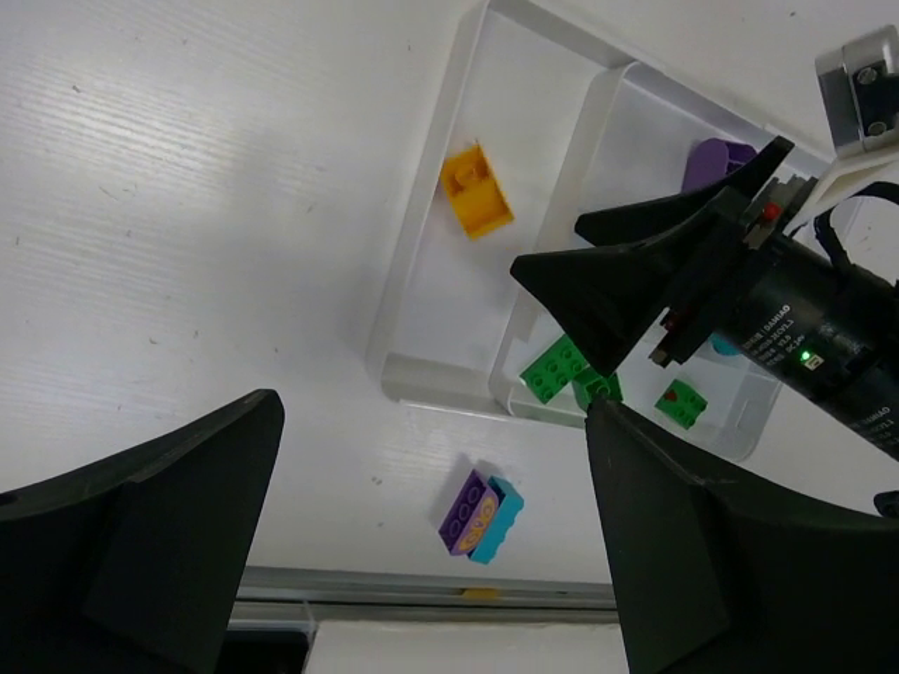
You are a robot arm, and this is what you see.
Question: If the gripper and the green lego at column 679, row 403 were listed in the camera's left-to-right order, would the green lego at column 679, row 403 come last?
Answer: Yes.

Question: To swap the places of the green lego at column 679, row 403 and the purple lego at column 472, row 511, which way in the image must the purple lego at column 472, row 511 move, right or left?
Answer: Right.

